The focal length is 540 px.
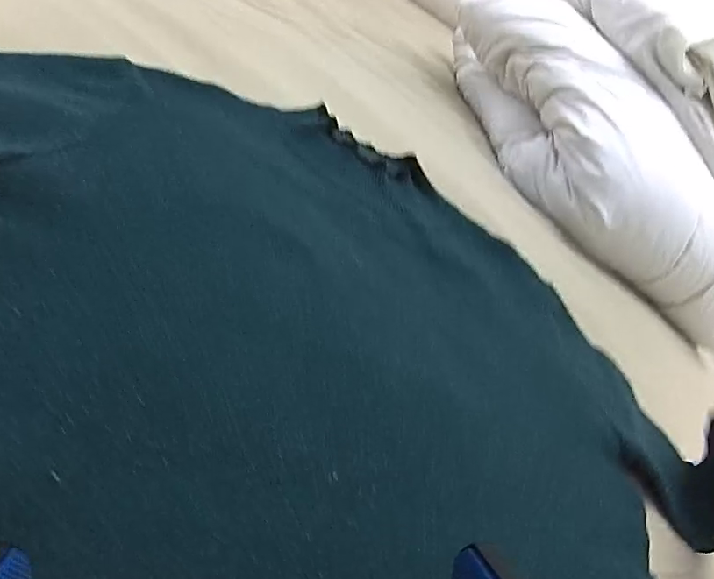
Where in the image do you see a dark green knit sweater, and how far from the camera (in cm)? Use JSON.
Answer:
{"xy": [220, 345], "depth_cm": 18.5}

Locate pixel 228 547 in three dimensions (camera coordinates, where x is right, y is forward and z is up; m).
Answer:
(-0.035, 0.138, -0.074)

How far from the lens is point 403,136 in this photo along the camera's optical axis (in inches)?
19.88

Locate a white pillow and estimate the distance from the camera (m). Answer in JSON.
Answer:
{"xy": [617, 153], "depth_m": 0.573}

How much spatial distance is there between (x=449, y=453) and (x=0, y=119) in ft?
0.796

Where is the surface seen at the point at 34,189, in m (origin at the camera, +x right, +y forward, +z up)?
(-0.118, 0.175, 0.043)

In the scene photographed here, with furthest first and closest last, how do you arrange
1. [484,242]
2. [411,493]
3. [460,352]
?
[484,242] → [460,352] → [411,493]

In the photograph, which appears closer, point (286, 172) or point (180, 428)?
point (180, 428)

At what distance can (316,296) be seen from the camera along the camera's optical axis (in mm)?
230

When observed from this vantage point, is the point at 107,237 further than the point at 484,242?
No

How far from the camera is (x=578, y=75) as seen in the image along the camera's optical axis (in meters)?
0.616

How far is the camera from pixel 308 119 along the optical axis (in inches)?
14.24

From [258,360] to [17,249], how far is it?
0.095 m

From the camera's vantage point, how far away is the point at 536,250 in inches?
20.80

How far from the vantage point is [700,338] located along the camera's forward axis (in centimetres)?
84.0

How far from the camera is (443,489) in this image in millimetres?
206

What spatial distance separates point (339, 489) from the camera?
176 mm

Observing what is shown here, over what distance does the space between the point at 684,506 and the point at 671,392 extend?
9.64 inches

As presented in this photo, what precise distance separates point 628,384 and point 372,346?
1.106ft
